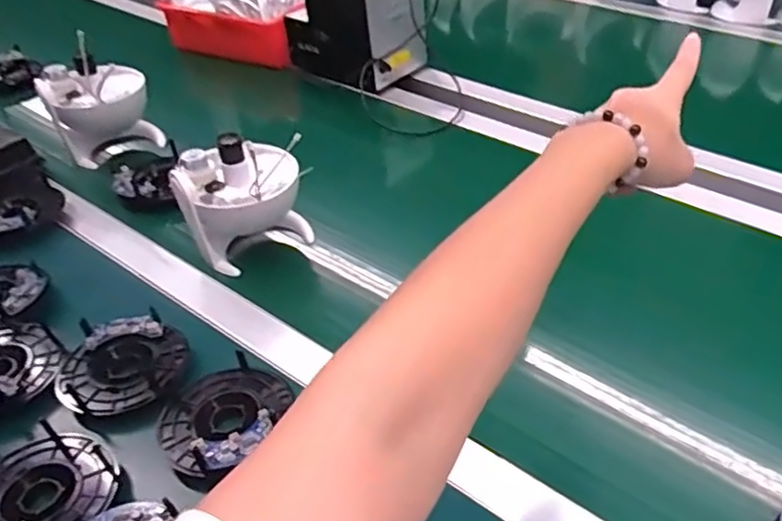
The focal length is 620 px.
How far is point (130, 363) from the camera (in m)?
0.513
